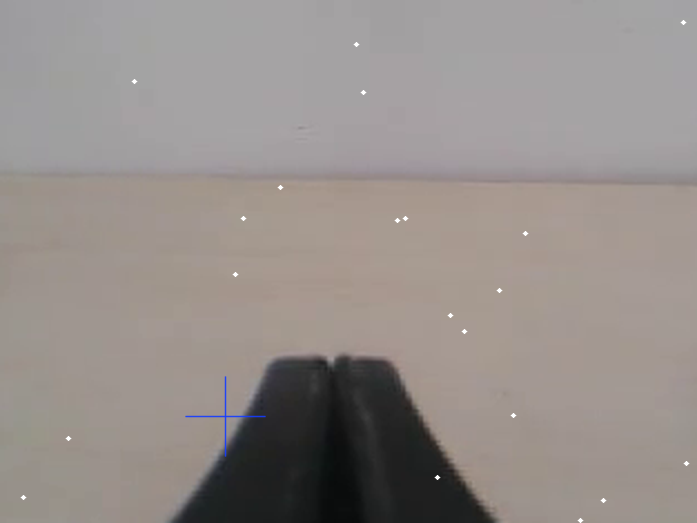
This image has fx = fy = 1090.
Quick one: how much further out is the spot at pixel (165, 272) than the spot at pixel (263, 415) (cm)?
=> 49.5 cm
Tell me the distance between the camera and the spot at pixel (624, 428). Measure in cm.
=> 48.3 cm
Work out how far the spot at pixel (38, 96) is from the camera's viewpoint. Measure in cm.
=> 67.3 cm
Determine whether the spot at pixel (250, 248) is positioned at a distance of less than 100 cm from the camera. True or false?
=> true
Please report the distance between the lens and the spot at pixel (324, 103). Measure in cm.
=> 67.2 cm
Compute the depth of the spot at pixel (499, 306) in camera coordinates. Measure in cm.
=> 56.8 cm
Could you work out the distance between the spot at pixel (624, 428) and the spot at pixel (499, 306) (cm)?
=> 10.5 cm
